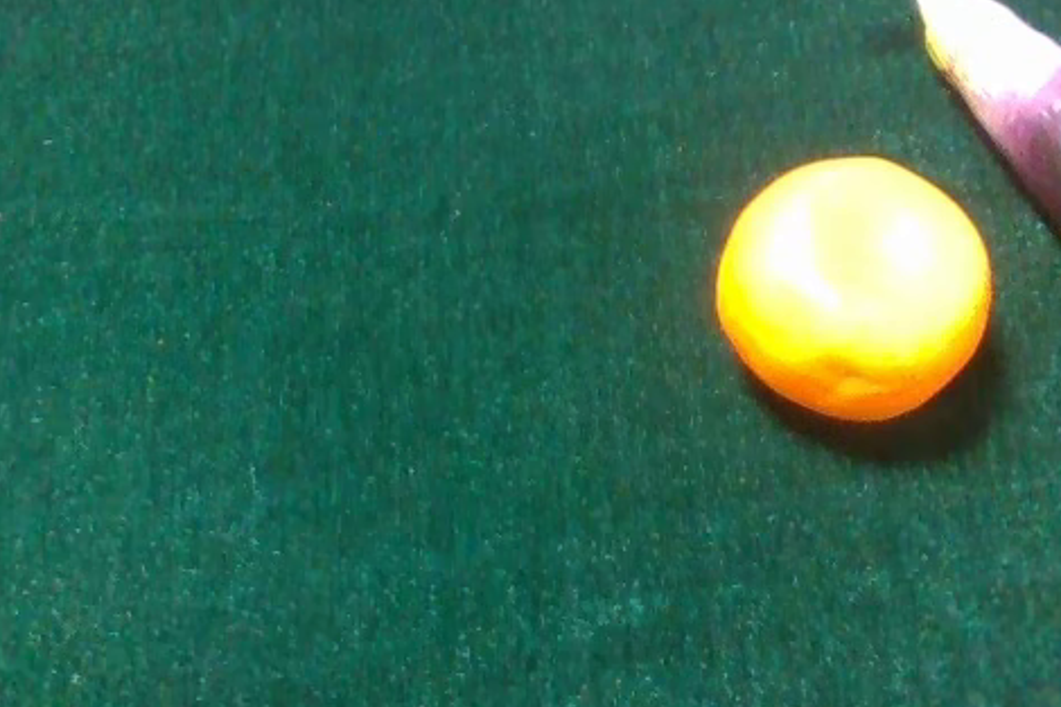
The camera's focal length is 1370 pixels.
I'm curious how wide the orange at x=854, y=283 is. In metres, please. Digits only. 0.060
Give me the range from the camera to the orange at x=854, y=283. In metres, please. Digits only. 0.303
